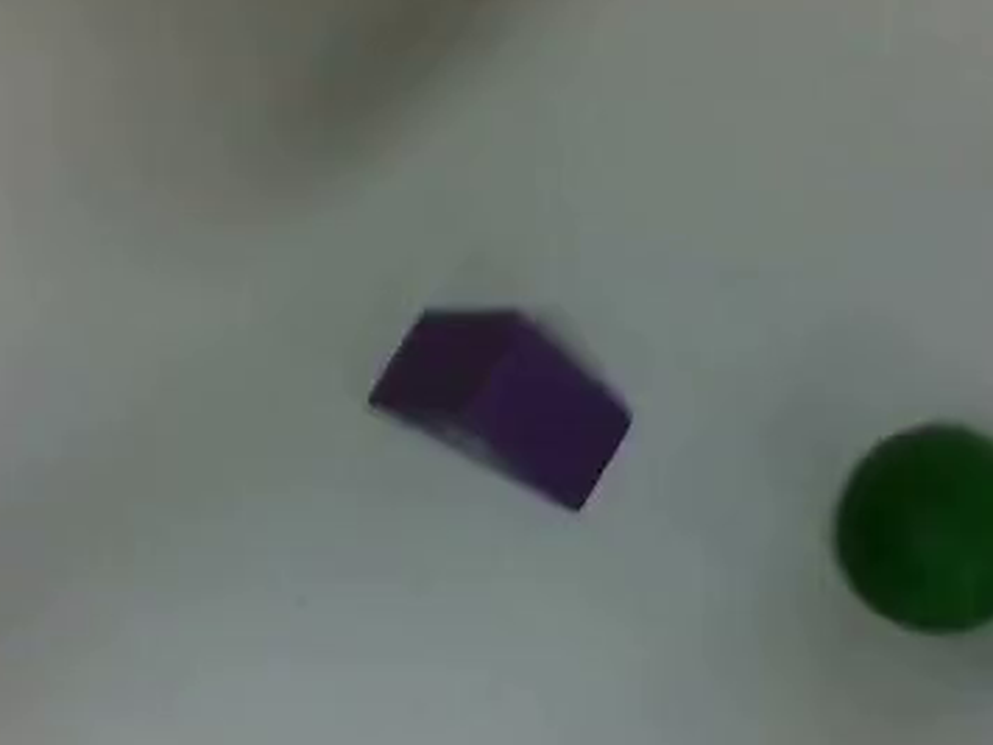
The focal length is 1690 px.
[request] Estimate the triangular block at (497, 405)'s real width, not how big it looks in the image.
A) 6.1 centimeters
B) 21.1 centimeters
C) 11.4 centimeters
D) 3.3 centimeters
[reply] D
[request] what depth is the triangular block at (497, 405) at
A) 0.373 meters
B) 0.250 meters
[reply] A
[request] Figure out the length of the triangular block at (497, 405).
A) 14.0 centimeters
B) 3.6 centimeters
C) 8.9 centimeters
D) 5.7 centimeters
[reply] D
